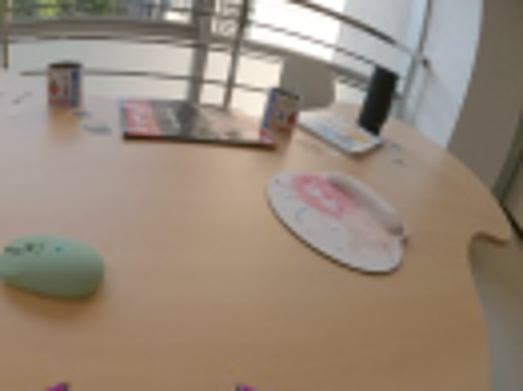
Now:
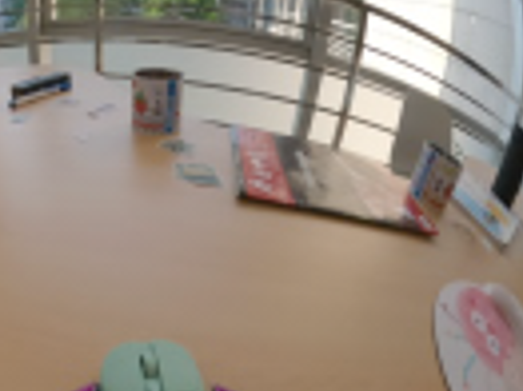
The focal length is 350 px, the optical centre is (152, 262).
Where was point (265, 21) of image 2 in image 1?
[158, 9]
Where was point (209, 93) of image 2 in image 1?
[110, 79]
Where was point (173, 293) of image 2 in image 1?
[86, 184]
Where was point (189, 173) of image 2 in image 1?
[91, 127]
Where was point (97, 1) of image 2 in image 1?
[5, 7]
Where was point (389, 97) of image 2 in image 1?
[272, 64]
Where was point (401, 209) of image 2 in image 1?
[249, 134]
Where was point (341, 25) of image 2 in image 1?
[227, 7]
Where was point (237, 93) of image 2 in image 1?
[132, 77]
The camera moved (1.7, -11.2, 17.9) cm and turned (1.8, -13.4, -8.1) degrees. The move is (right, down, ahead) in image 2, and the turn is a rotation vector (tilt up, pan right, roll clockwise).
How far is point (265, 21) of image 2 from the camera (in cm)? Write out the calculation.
In image 1: (158, 9)
Lens distortion: too large to triangulate
Estimated depth ≈ 136.8 cm
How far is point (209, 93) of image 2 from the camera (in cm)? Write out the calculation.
In image 1: (110, 79)
Lens distortion: too large to triangulate
Estimated depth ≈ 167.8 cm
